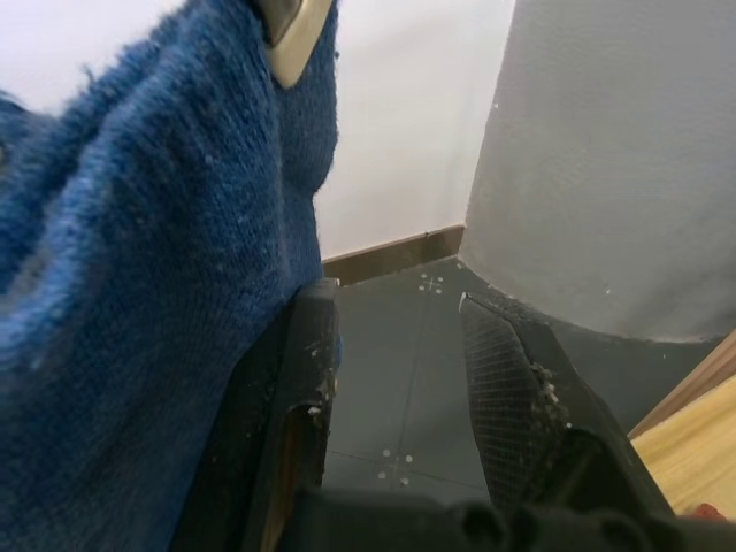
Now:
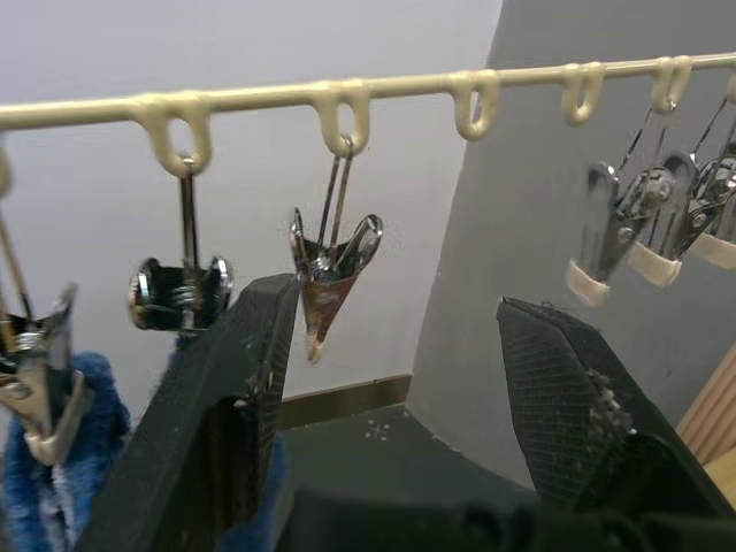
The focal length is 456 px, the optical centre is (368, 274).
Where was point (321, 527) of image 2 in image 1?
on the gripper
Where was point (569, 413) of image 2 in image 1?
on the gripper
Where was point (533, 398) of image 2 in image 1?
on the gripper
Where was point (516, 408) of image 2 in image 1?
on the gripper
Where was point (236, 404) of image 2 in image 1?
on the gripper
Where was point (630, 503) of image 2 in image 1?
on the gripper
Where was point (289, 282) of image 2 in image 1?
on the gripper
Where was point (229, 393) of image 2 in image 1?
on the gripper
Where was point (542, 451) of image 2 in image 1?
on the gripper
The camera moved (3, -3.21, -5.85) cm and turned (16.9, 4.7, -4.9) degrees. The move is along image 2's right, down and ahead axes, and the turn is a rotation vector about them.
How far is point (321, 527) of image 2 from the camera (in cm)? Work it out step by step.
Match in image 1: it moves with the camera, so can't triangulate
Estimated depth ≈ 4.2 cm
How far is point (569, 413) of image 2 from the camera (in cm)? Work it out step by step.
Match in image 1: it moves with the camera, so can't triangulate
Estimated depth ≈ 7.3 cm
